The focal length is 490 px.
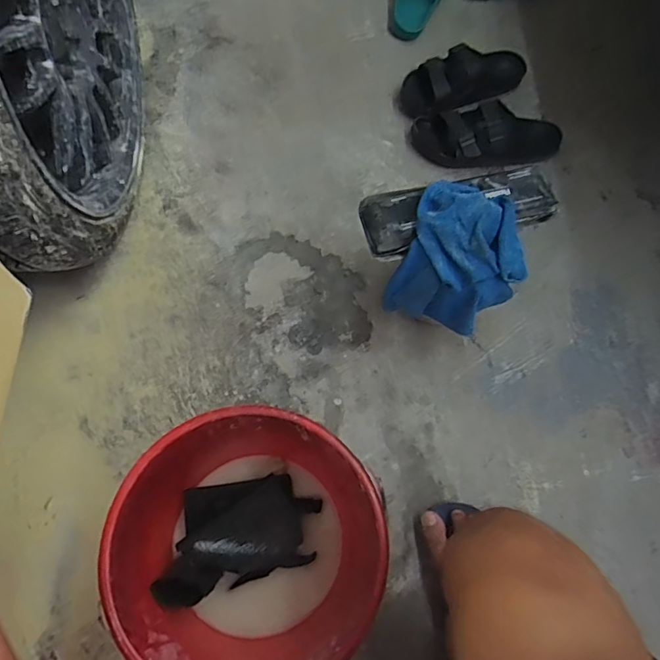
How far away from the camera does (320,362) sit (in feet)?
2.645

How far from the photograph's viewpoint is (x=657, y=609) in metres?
0.715

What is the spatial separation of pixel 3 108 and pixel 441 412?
2.222 ft

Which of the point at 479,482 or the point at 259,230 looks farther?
the point at 259,230

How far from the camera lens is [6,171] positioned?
48.9 centimetres

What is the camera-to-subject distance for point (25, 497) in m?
0.695

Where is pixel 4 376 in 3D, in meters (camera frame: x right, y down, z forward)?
(-0.322, 0.046, 0.486)

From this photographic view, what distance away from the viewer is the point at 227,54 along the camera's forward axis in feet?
3.515

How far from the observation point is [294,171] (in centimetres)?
94.3

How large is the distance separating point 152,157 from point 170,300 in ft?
1.016

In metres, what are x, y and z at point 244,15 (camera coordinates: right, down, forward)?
(-0.195, -0.721, 1.128)

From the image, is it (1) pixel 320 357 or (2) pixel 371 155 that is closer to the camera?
(1) pixel 320 357

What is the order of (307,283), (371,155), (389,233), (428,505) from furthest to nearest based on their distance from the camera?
(371,155)
(307,283)
(428,505)
(389,233)

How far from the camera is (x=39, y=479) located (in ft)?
2.315

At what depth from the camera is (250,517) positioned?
2.014 feet

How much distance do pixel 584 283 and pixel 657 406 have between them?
0.244 m

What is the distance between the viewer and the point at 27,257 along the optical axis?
58.9 centimetres

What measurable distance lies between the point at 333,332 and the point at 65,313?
1.476 feet

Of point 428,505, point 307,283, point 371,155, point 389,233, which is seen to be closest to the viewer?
point 389,233

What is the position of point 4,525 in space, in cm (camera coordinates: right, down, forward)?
(-44.9, 27.0, 67.9)

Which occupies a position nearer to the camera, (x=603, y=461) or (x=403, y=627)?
(x=403, y=627)

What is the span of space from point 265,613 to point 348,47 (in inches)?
44.67

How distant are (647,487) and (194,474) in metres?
0.682
